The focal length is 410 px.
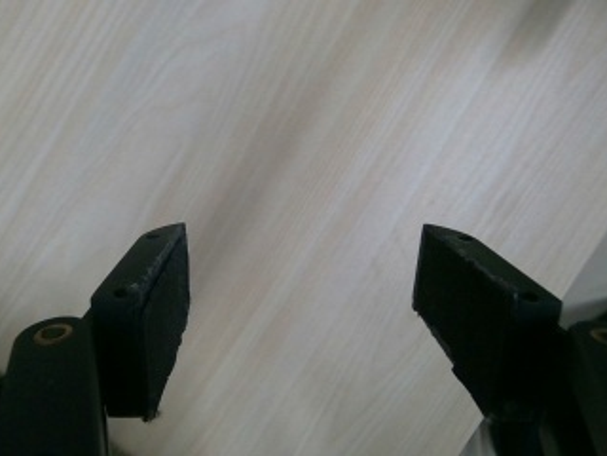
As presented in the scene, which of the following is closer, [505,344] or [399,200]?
[505,344]

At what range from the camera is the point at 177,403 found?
9.07 inches

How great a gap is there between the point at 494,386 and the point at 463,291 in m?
0.018

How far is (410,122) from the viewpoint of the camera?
0.231 metres

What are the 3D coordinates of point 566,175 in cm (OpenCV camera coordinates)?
(14.6, -2.9, 24.2)

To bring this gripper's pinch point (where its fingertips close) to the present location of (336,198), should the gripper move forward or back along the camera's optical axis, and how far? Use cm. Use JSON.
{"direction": "forward", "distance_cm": 11.7}

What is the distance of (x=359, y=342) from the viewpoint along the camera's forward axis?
0.238 meters

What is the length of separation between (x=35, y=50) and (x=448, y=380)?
294mm

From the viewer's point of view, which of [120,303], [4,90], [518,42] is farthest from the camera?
[518,42]

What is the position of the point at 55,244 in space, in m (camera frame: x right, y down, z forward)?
(-0.137, 0.009, 0.216)

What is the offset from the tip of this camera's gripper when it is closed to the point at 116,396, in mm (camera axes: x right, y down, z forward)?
(-32, 22, -45)

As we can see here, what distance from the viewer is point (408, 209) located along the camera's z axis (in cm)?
23.5

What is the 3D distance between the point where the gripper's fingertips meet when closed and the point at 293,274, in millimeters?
119

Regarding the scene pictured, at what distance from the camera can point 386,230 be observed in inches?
9.24

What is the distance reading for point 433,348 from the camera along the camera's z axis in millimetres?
243

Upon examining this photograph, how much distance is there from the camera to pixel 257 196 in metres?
0.226

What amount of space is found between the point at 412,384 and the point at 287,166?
14.5cm

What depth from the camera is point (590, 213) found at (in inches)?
9.65

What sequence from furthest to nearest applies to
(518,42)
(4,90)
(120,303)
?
1. (518,42)
2. (4,90)
3. (120,303)

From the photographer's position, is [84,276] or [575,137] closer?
[84,276]

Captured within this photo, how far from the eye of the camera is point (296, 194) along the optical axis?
0.228 meters

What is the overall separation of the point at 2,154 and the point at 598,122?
0.328 m

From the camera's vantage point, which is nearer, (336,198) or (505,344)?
(505,344)

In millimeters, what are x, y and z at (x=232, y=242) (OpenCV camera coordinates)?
(-40, 8, 226)

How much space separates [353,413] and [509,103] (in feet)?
0.639

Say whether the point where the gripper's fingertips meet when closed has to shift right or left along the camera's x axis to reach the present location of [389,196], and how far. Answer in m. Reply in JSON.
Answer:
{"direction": "right", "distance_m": 0.048}

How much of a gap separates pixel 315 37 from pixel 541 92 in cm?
12.8
